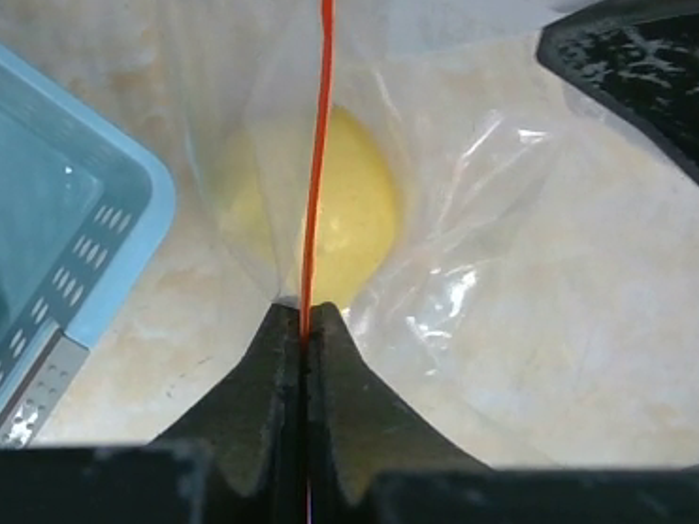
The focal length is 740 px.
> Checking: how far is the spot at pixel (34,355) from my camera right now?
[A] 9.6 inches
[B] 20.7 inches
A
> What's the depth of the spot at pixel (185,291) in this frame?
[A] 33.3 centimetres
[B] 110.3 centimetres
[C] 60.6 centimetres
A
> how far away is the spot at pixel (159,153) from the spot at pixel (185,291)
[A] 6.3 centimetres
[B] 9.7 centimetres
A
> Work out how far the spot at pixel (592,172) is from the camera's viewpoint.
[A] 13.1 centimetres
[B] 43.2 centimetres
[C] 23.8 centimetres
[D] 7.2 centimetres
B
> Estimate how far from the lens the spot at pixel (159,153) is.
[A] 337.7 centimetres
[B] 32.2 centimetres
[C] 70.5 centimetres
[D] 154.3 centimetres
B
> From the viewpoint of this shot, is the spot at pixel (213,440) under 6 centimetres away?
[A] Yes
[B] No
B
